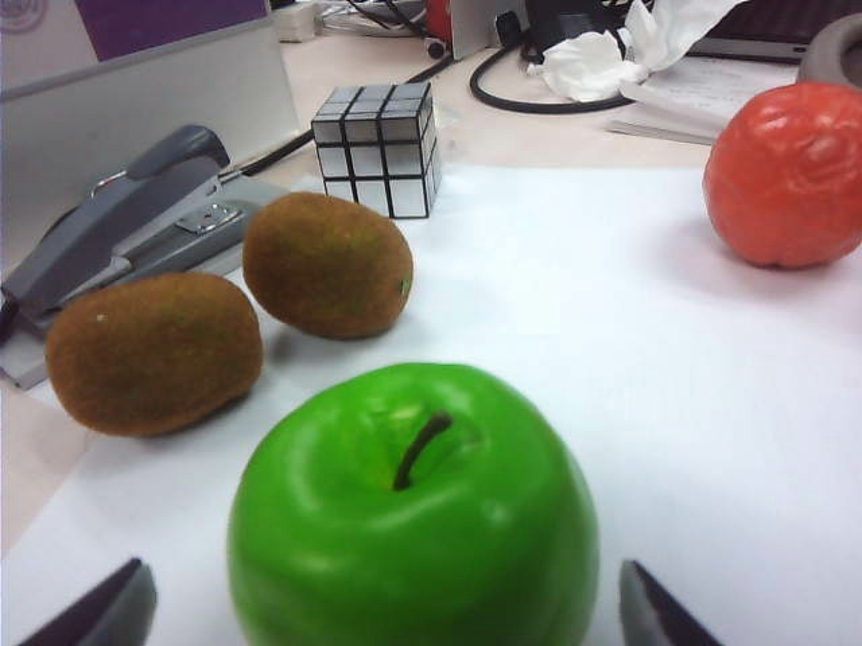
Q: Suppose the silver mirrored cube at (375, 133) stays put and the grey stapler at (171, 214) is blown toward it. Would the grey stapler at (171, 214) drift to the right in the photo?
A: Yes.
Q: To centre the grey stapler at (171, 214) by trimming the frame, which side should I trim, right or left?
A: Right.
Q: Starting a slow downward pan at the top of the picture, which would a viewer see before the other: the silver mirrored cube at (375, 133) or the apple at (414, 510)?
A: The silver mirrored cube.
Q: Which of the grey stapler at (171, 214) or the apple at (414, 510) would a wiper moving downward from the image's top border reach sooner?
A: The grey stapler.
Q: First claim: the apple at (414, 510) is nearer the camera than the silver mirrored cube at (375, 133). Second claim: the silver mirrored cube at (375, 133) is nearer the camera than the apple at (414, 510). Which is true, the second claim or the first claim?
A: The first claim.
